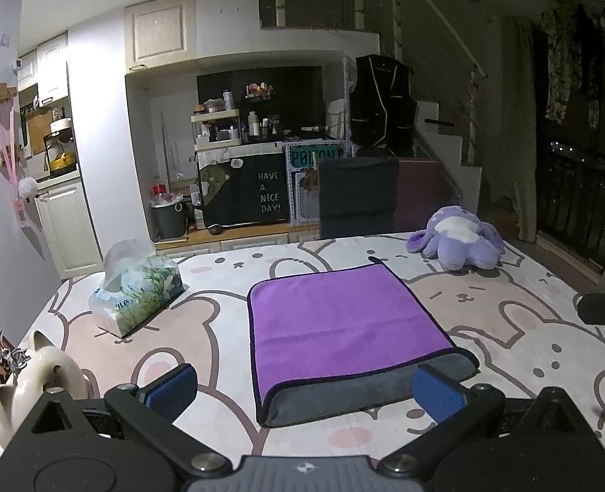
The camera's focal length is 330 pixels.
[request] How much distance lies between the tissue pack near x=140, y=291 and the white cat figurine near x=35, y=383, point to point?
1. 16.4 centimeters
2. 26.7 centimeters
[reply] 2.
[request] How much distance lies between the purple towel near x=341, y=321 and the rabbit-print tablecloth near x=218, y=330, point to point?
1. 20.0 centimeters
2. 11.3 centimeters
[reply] 1.
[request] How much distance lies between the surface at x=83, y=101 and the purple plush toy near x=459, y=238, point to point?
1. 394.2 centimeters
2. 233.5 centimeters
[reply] 2.
